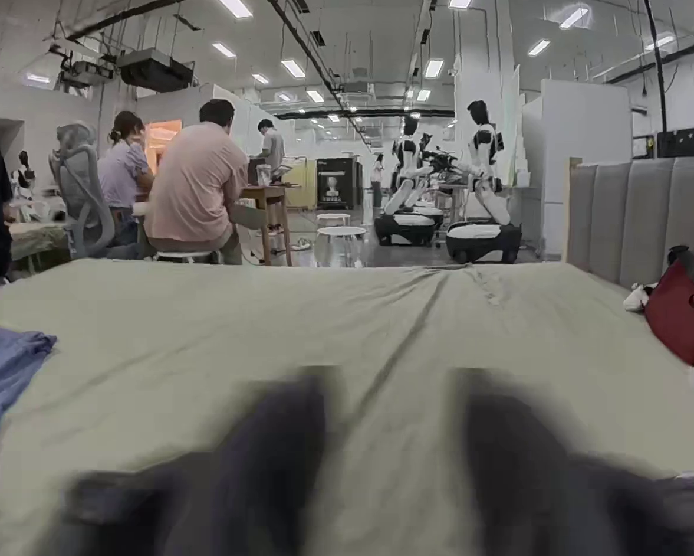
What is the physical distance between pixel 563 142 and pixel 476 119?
2.851ft

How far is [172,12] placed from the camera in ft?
16.26

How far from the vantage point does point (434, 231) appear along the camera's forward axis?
3790 millimetres

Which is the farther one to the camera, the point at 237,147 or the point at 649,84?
the point at 649,84

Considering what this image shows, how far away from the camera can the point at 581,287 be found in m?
0.75

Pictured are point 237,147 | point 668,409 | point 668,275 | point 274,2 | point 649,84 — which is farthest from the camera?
point 649,84

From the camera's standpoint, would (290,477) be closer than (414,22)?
Yes

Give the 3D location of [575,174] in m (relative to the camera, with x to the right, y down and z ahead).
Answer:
(0.753, -0.325, 0.894)

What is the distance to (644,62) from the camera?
4192 millimetres

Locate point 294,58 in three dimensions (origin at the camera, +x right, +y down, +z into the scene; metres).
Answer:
(-1.370, -4.896, 6.500)

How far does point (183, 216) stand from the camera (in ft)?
4.68

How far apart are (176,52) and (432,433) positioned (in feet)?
26.66

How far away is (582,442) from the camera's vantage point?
11.45 inches

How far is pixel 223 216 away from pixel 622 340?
162.4cm

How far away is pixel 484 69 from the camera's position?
480.8cm

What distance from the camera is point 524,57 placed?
17.052ft

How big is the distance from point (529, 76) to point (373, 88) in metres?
3.81

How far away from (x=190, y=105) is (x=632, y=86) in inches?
393.52

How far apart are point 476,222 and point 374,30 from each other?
19.647 feet

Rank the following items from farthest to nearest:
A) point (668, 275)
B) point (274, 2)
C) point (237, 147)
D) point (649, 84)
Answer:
point (649, 84)
point (274, 2)
point (237, 147)
point (668, 275)

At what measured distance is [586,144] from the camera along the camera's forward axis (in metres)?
2.40

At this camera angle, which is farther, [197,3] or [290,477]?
[197,3]

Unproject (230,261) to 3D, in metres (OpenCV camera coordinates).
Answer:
(-0.684, -0.082, 1.905)
